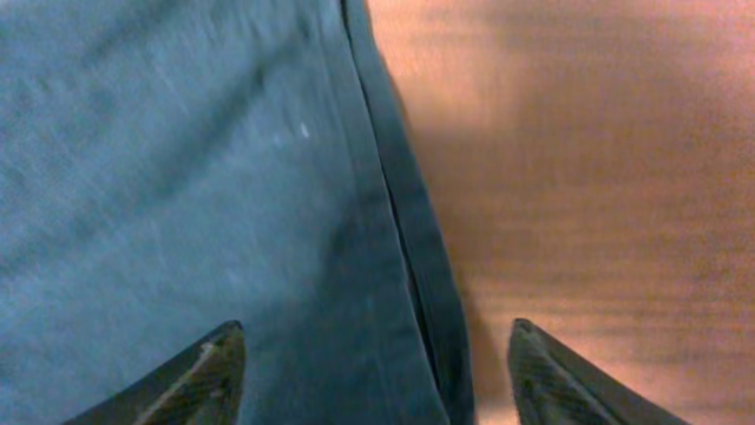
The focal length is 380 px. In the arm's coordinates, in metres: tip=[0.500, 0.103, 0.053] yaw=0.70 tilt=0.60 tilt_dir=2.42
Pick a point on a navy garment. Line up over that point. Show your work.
Navy garment: at (214, 195)
Spot straight below the gripper: (389, 321)
Error right in the picture: about -0.076 m
Error up in the picture: about 0.052 m
Picture right, in the arm's axes = (cos(yaw), sin(yaw)) = (cos(0.70), sin(0.70)) = (0.765, 0.644)
Picture up, in the arm's axes = (-sin(yaw), cos(yaw)) = (-0.644, 0.765)
Move = error right * picture right + error up * picture up = -0.076 * (0.765, 0.644) + 0.052 * (-0.644, 0.765) = (-0.092, -0.009) m
Goal = tip + move = (0.500, 0.103) + (-0.092, -0.009) = (0.408, 0.094) m
Distance to move = sqrt((-0.092)^2 + (-0.009)^2) = 0.092 m
Already lined up (within 0.02 m)? 0.092 >= 0.02, so no
